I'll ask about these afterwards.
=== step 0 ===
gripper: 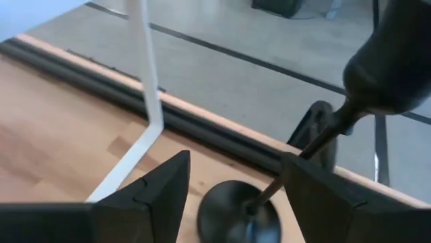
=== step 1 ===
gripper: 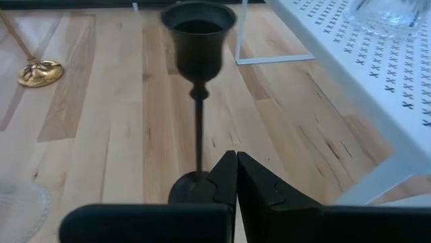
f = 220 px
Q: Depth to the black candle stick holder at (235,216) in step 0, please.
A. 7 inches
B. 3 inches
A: A
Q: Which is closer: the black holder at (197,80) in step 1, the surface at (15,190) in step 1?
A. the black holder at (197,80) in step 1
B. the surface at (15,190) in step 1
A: A
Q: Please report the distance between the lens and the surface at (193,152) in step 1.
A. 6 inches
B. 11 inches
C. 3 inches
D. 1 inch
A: B
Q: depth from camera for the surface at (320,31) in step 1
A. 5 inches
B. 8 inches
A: B
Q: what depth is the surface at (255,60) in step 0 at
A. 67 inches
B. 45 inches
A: A
